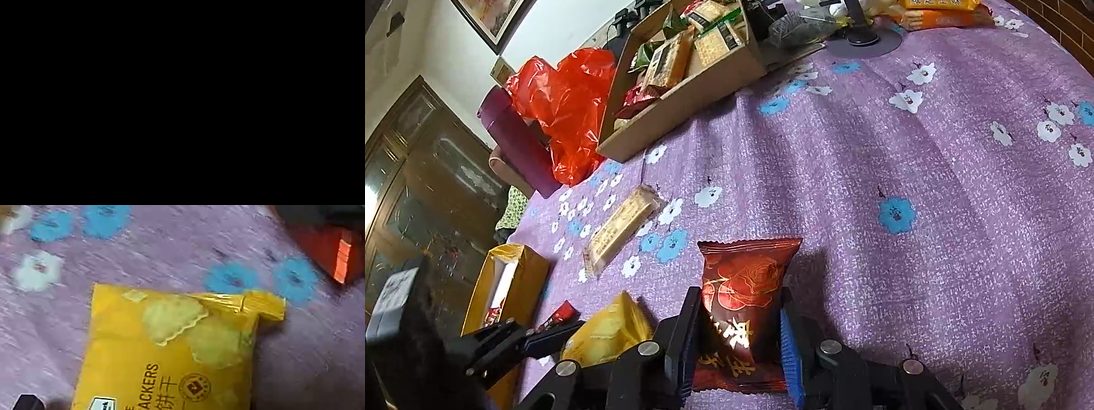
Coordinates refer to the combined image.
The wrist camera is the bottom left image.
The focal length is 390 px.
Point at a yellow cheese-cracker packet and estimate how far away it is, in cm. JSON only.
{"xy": [165, 392], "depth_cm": 10.4}
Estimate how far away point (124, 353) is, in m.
0.11
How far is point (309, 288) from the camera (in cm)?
15.0
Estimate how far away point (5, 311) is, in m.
0.15
